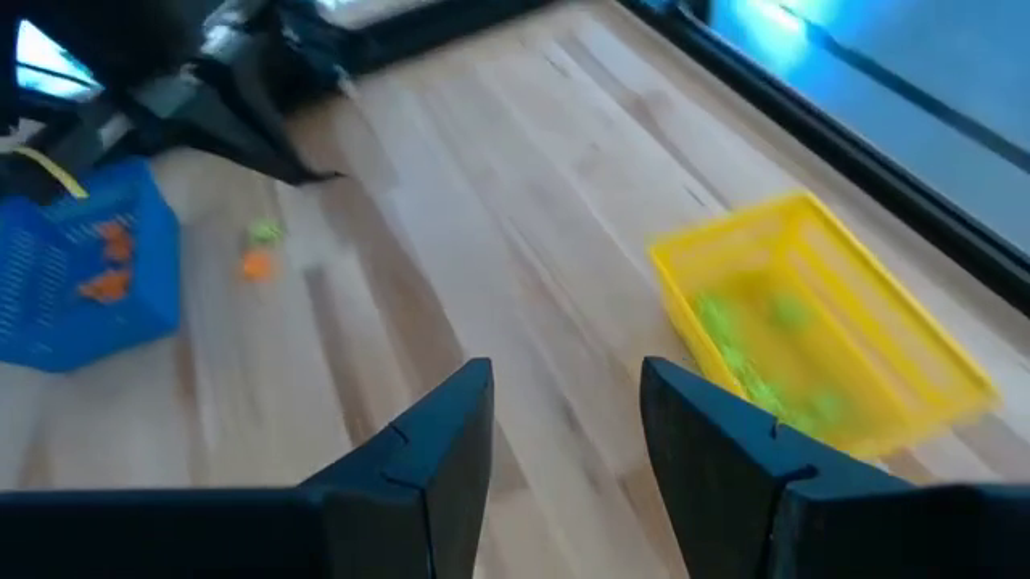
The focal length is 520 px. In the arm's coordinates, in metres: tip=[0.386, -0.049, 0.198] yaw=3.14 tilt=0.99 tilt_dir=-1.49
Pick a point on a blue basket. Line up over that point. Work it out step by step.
Blue basket: pixel (61, 330)
Spot straight below the gripper: (599, 553)
Offset right in the picture: about -0.335 m
Offset up in the picture: about 0.126 m
Picture right, in the arm's axes = (cos(yaw), sin(yaw)) = (cos(3.14), sin(3.14)) = (-1.000, 0.002)
Picture up, in the arm's axes = (-sin(yaw), cos(yaw)) = (-0.002, -1.000)
Move = offset right * picture right + offset up * picture up = -0.335 * (-1.000, 0.002) + 0.126 * (-0.002, -1.000) = (0.335, -0.127) m
Target = tip + move = (0.386, -0.049) + (0.335, -0.127) = (0.721, -0.176) m
Distance to move = sqrt(0.335^2 + (-0.127)^2) = 0.358 m
Lined up before moving (within 0.02 m)? 0.358 >= 0.02, so no
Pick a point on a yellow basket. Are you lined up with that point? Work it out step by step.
Yellow basket: pixel (810, 335)
Spot straight below the gripper: (599, 553)
Offset right in the picture: about 0.141 m
Offset up in the picture: about 0.119 m
Picture right, in the arm's axes = (cos(yaw), sin(yaw)) = (cos(3.14), sin(3.14)) = (-1.000, 0.002)
Picture up, in the arm's axes = (-sin(yaw), cos(yaw)) = (-0.002, -1.000)
Move = offset right * picture right + offset up * picture up = 0.141 * (-1.000, 0.002) + 0.119 * (-0.002, -1.000) = (-0.141, -0.119) m
Target = tip + move = (0.386, -0.049) + (-0.141, -0.119) = (0.245, -0.168) m
Distance to move = sqrt((-0.141)^2 + (-0.119)^2) = 0.185 m
Lined up (within 0.02 m)? 0.185 >= 0.02, so no
